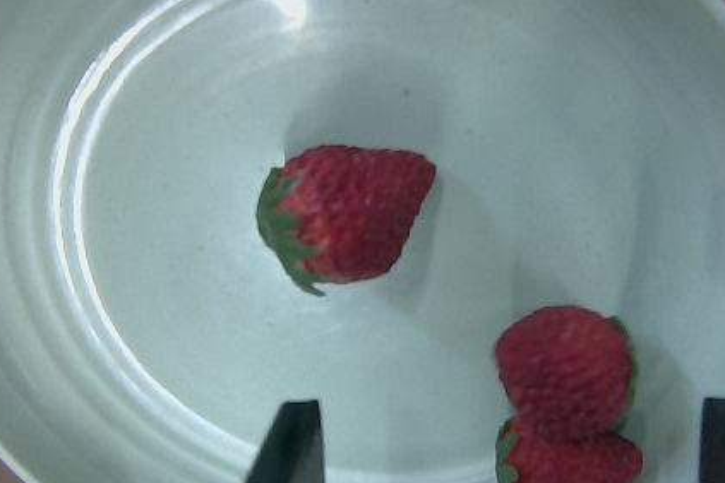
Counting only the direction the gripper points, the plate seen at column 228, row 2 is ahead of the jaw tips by 12mm.
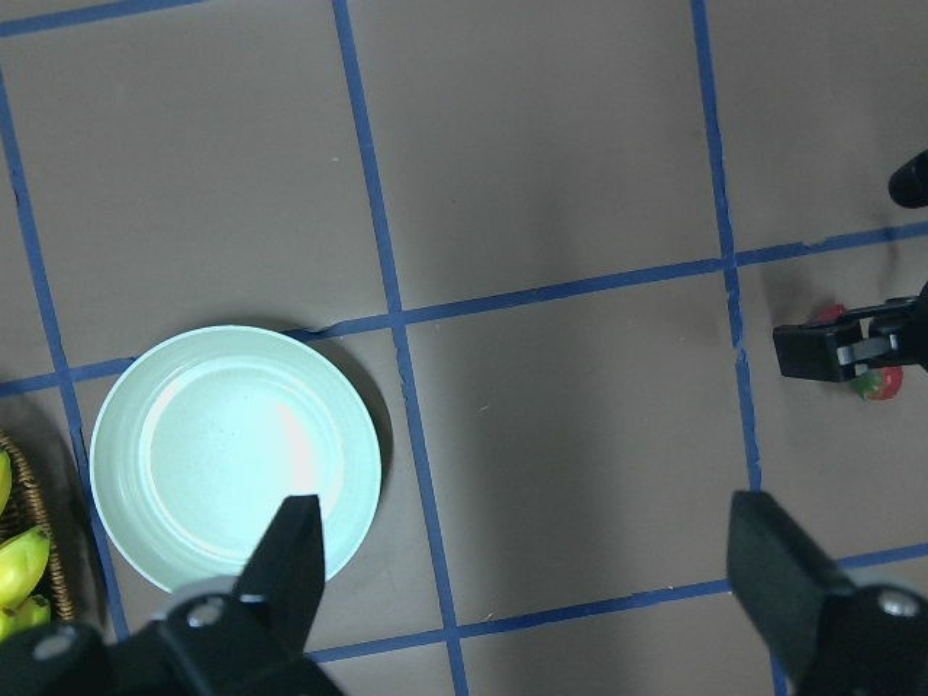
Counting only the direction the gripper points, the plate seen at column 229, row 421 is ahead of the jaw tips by 288mm.
